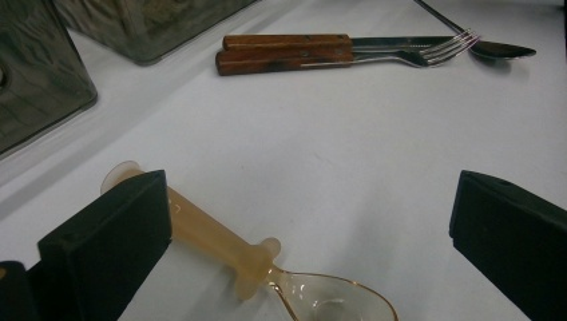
Which is nearer in depth, the spot at pixel (443, 43) or the spot at pixel (75, 84)? the spot at pixel (75, 84)
Which is at less depth: the spot at pixel (257, 107) or the spot at pixel (408, 257)? the spot at pixel (408, 257)
the spot at pixel (273, 289) further from lens than the spot at pixel (56, 96)
Yes or no? no
I need to know: is the spot at pixel (24, 64) over 0.21 m from the camera? Yes or no? no
How far are the spot at pixel (443, 43) and the spot at pixel (56, 96) from each other? (Unit: m) about 0.276 m
